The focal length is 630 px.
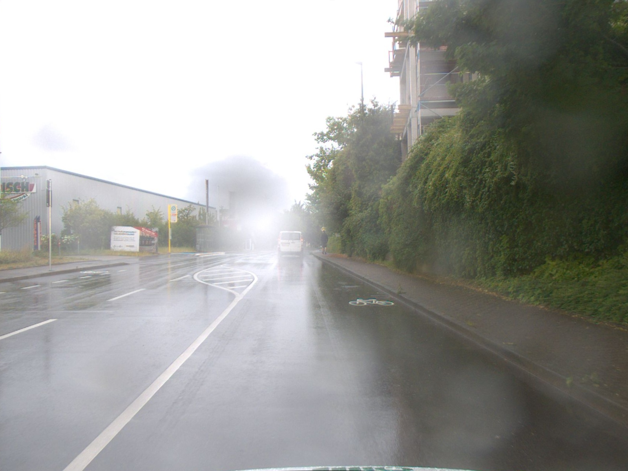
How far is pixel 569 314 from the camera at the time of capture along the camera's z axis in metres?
10.2

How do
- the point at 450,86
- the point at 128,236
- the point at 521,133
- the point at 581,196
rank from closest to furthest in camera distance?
the point at 521,133 < the point at 450,86 < the point at 581,196 < the point at 128,236

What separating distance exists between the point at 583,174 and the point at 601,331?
4281 mm

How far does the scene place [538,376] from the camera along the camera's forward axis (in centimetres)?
687

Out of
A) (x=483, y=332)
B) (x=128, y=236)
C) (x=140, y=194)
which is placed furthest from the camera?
(x=140, y=194)

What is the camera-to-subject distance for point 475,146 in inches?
554

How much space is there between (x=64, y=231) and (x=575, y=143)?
40560 millimetres

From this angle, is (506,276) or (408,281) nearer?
(506,276)

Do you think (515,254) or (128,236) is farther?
(128,236)

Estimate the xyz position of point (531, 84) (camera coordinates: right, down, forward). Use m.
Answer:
(3.44, -2.28, 9.94)

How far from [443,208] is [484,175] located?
4302 millimetres

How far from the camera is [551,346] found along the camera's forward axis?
7673mm

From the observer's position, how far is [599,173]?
11644 millimetres

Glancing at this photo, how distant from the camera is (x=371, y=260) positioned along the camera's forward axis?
30.4 meters

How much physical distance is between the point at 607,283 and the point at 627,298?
2.06 feet

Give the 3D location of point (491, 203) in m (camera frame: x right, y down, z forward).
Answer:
(4.11, -0.70, 14.59)

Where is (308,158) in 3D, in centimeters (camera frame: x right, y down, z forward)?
(-47, -679, 5873)

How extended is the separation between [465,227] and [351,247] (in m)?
22.8

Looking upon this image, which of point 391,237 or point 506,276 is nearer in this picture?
point 506,276

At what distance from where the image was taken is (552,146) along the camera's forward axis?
11.6 meters

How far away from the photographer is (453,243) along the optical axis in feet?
57.7

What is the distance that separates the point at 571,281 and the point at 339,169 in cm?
3062

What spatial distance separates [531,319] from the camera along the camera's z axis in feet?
32.8
